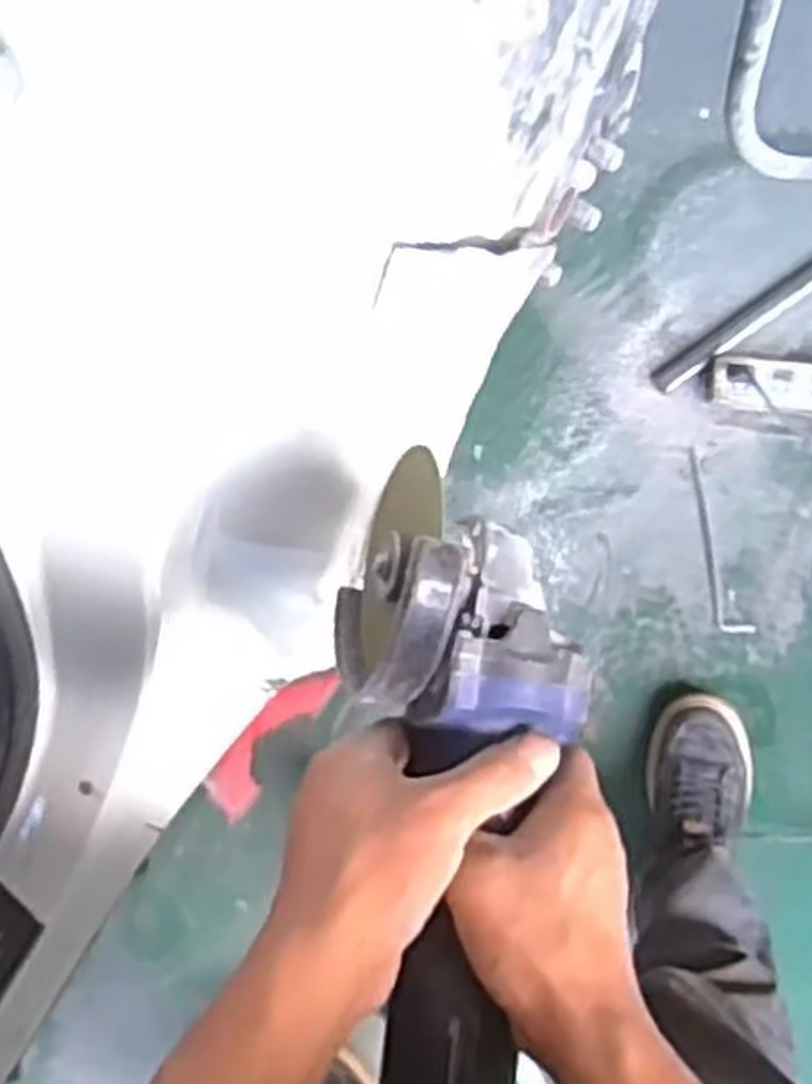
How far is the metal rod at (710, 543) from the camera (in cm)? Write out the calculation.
Endpoints: (688, 448), (749, 634)
True size ≈ 21.5 cm
Size in pixels = √((749 − 688)² + (634 − 448)²) = 196 px
Focal length ≈ 1200 px
Distance from the camera = focal length × true size ÷ size in pixels = 1200 × 21.5 ÷ 196 = 131.6 cm
